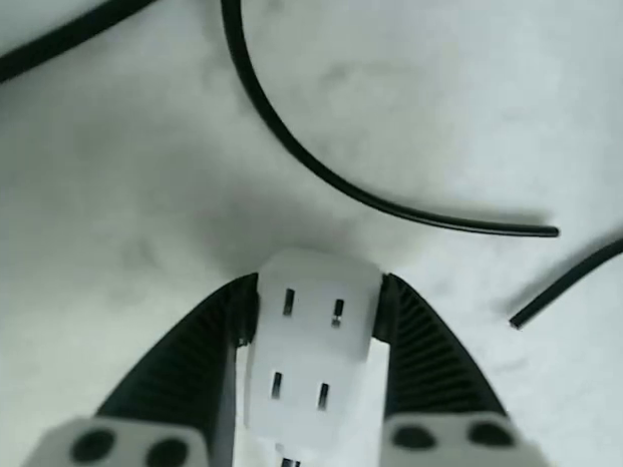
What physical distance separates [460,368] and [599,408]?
0.345 feet

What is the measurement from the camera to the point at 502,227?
0.136m

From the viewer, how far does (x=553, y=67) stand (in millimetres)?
127

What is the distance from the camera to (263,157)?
12.4 centimetres

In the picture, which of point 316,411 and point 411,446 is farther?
point 316,411

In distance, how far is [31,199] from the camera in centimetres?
11.6

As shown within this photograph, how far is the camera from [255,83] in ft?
0.377

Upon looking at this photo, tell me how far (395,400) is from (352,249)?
2.21 inches

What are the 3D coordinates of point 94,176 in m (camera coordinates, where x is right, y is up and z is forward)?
(-0.056, 0.015, 0.118)

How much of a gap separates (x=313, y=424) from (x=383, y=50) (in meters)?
0.101

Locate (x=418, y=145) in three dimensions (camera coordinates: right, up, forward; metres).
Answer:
(0.030, 0.025, 0.129)

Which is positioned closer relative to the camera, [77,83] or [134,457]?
[134,457]

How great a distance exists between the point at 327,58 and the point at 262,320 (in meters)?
0.071

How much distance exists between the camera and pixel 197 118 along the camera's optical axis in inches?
4.65

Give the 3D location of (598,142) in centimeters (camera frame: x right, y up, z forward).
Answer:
(8.5, 2.7, 13.5)

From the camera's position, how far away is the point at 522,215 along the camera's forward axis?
0.457 ft

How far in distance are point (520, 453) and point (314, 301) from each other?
0.189ft

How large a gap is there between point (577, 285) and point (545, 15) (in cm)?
8.2

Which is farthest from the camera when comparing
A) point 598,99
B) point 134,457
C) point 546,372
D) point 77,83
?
point 546,372

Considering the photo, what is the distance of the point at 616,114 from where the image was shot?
133 millimetres

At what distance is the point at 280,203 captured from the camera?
12.9 cm

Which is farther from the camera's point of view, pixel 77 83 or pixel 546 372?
pixel 546 372

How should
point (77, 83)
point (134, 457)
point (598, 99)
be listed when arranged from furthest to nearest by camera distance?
point (598, 99)
point (77, 83)
point (134, 457)
